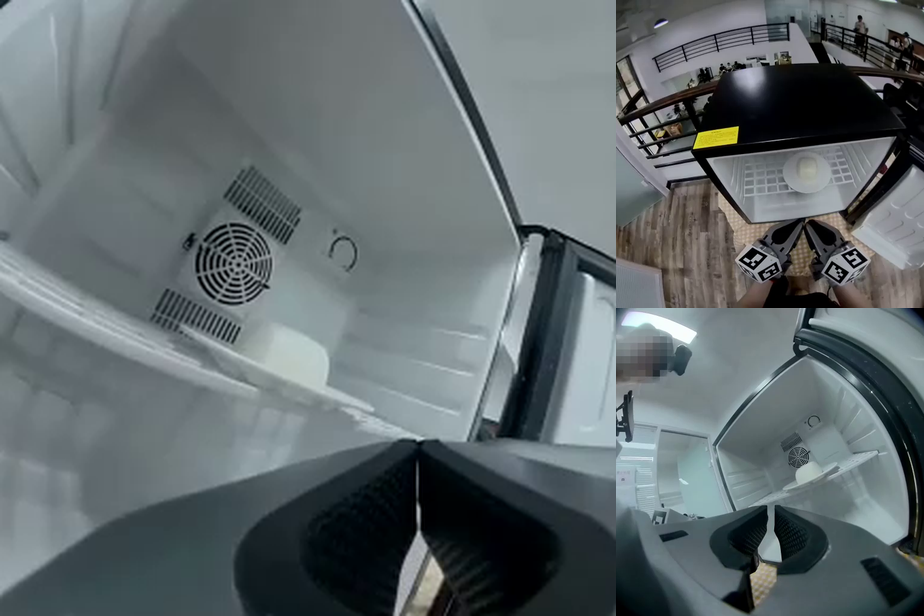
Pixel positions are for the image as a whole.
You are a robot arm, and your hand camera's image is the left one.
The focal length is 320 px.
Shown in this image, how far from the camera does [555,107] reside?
1831 millimetres

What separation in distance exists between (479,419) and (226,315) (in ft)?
0.87

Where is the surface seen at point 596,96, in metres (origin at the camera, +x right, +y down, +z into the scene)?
(2.134, -1.698, 1.529)

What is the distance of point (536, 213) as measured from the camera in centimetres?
291.2

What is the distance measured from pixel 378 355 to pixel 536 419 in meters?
0.18

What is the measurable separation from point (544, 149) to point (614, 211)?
1104 millimetres

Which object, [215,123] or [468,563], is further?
[215,123]

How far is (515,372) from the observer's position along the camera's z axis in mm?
252

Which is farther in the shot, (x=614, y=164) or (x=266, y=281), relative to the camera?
(x=614, y=164)

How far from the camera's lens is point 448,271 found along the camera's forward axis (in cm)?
34.1

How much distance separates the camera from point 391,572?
9.1 centimetres

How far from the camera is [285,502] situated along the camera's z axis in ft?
0.24

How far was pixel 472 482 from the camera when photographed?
72mm

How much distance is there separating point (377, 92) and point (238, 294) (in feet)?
0.73

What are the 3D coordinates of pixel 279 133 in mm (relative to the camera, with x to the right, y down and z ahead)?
(-36, -175, 307)

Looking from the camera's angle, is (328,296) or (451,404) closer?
(451,404)

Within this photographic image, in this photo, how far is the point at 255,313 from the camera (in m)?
0.35

